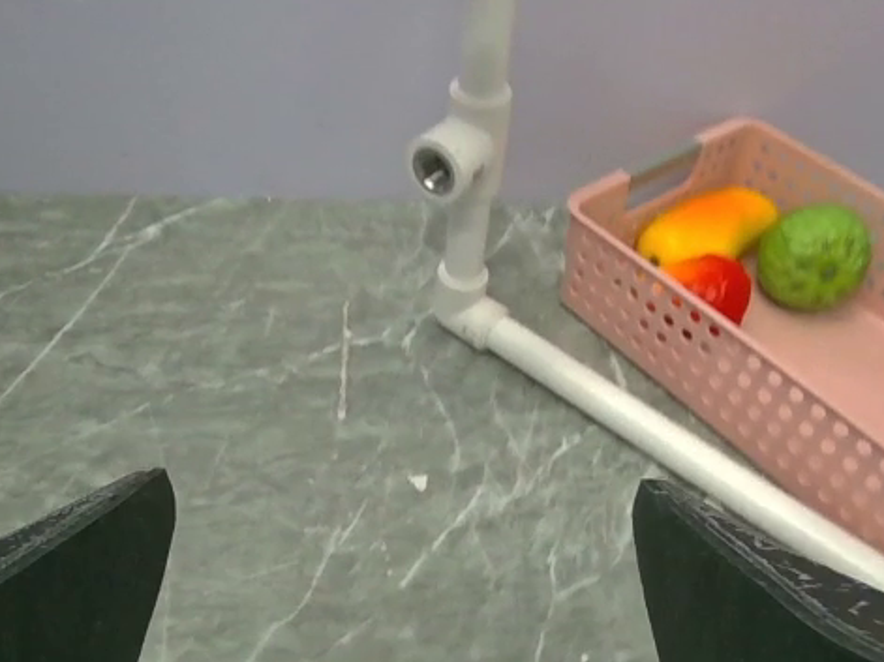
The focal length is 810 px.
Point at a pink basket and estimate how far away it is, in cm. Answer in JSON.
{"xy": [881, 398], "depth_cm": 54.8}
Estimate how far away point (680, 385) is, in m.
0.522
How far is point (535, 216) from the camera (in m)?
0.652
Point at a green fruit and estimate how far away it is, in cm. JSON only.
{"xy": [813, 257], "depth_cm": 55.5}
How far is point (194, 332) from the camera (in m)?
0.540
